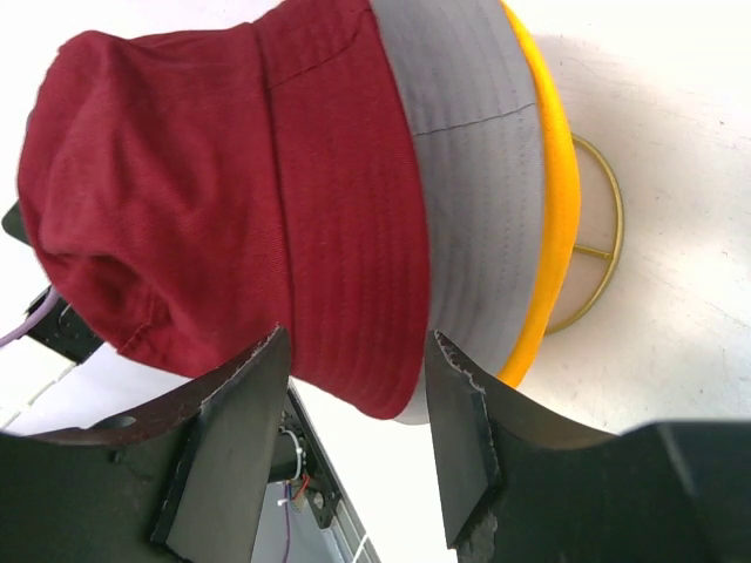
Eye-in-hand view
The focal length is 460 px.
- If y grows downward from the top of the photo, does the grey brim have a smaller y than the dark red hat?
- Yes.
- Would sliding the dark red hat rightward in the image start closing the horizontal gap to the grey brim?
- Yes.
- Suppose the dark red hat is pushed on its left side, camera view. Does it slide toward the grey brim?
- Yes.
